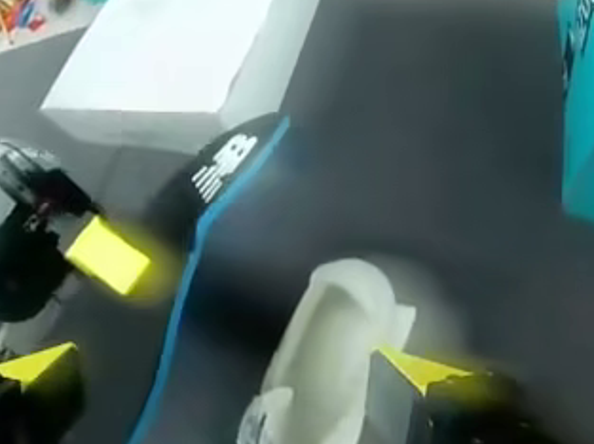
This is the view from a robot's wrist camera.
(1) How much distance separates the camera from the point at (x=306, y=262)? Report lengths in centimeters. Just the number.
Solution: 40.8
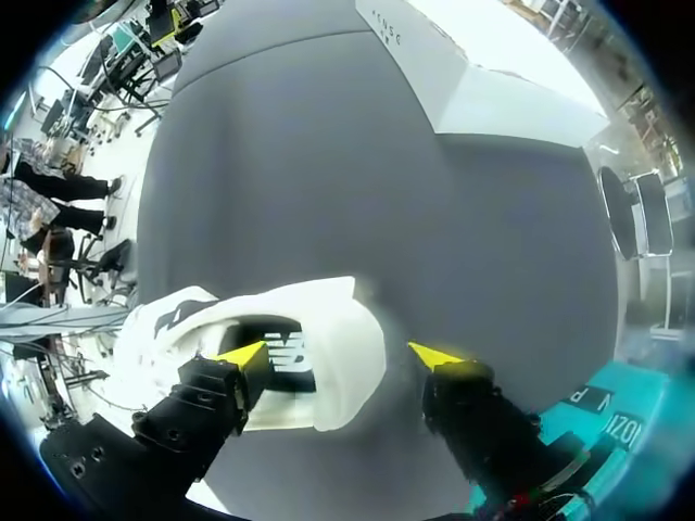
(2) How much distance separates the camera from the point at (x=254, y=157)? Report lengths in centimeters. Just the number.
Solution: 21.1
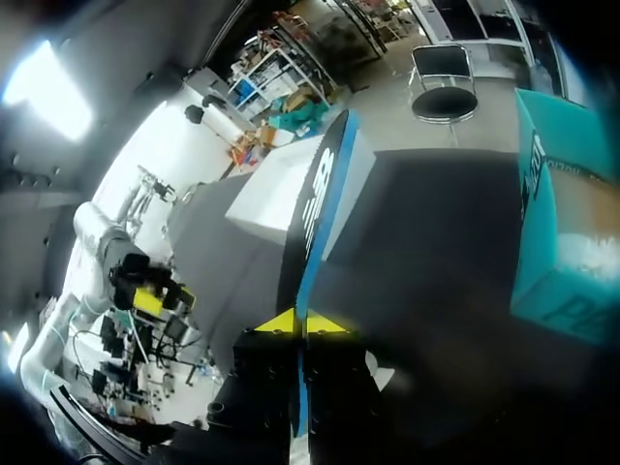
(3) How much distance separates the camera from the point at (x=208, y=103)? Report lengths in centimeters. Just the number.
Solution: 360.7
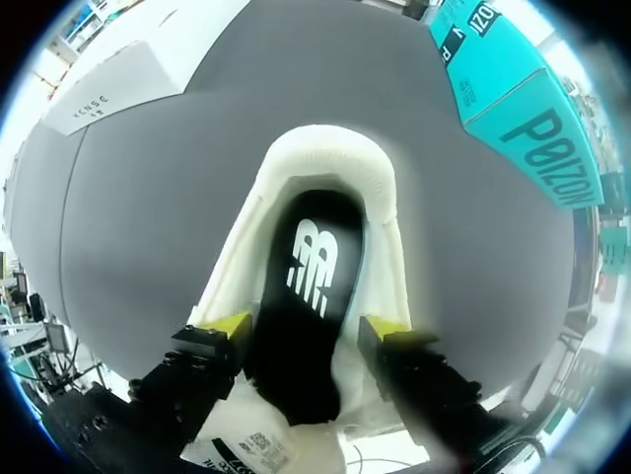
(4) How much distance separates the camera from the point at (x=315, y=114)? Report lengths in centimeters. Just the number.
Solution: 17.4
